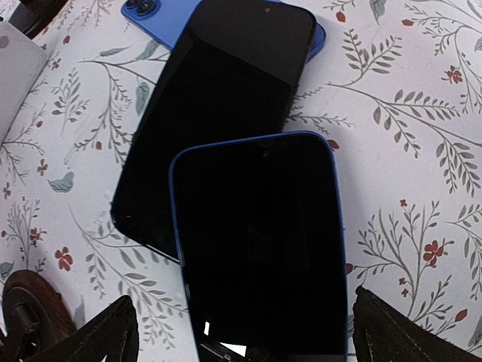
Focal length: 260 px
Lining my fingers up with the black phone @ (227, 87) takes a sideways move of 8 mm left.
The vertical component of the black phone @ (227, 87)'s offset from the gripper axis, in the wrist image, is 77 mm up.
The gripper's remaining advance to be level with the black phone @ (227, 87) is 66 mm.
